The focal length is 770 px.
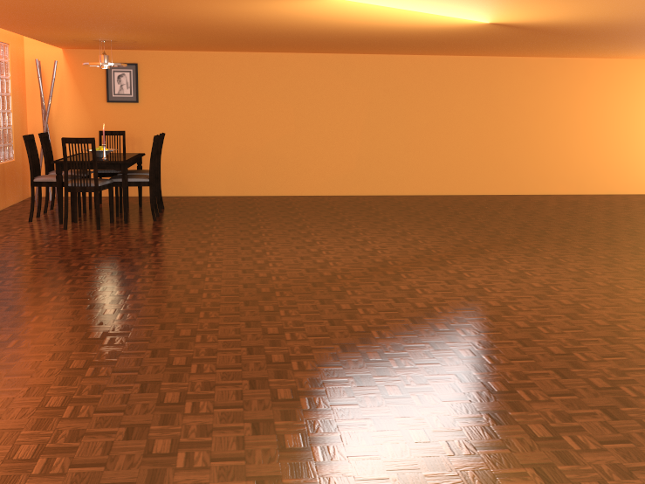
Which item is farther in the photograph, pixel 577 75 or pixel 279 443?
pixel 577 75

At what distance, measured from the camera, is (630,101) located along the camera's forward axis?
32.0 ft

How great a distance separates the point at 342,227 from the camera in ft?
23.0

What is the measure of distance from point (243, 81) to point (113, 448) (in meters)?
7.15

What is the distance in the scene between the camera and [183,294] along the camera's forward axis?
14.7ft

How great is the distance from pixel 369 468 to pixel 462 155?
763 centimetres

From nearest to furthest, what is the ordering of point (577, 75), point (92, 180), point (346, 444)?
point (346, 444), point (92, 180), point (577, 75)

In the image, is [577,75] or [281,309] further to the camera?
[577,75]

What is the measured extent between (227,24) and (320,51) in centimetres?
310

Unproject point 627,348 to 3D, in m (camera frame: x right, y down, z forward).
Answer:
(1.40, 0.48, 3.56)

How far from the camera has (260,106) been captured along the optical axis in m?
9.23

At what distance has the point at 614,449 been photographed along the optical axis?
8.23 feet

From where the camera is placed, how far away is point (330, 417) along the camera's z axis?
9.02 ft

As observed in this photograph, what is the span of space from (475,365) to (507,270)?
2.04 meters

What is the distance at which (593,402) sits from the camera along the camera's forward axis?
2906mm

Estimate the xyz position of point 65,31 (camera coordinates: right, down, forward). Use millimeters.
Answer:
(-2273, -1853, 6776)

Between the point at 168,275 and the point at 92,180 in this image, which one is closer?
the point at 168,275

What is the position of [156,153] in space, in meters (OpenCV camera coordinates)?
(-1.61, -0.86, 7.48)

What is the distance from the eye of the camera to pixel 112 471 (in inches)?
91.9

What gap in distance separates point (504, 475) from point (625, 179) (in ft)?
27.7

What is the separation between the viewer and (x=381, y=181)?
31.3 ft

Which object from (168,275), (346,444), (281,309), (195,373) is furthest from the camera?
(168,275)

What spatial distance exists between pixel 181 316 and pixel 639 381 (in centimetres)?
220
